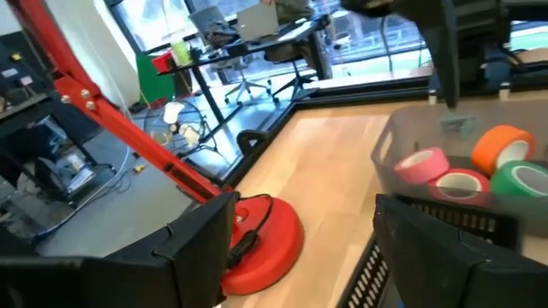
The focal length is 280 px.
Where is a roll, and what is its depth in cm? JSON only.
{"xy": [507, 145], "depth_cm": 30.3}
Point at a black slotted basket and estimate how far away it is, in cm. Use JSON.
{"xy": [370, 292], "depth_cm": 25.2}
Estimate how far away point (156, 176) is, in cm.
274.2
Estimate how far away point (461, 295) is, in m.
0.061
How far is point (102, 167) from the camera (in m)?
3.214
